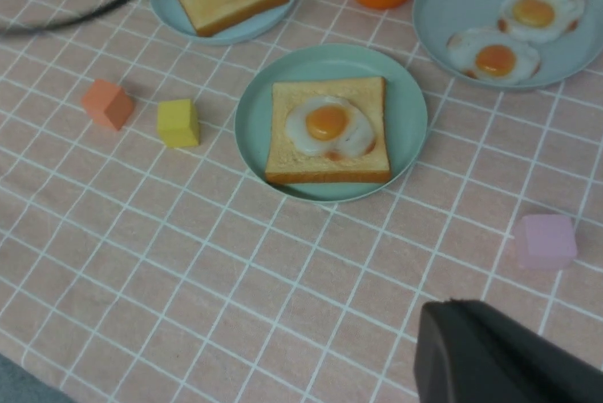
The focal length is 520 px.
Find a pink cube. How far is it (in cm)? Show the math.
Position in the image: (545, 241)
Endpoints: (545, 214), (545, 270)
Span in pixels = 270 - 214 = 56 px
True span ≈ 4.5 cm
Distance from the camera = focal length · true span / span in pixels = 520 · 4.5 / 56 = 41.8 cm
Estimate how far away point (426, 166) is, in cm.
49.0
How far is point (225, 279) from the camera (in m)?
0.474
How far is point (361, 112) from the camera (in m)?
0.495
